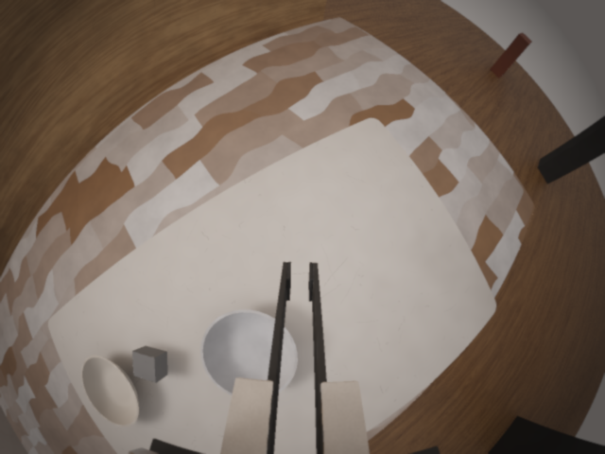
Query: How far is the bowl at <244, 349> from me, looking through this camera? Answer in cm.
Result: 25.3 cm.
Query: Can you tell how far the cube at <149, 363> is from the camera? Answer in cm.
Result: 20.9 cm.
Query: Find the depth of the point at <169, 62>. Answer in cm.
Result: 34.9 cm.
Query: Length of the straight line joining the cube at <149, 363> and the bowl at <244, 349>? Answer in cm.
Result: 12.1 cm.
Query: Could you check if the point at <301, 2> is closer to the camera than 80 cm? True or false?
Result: True.
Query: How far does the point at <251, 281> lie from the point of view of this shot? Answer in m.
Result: 0.278 m.
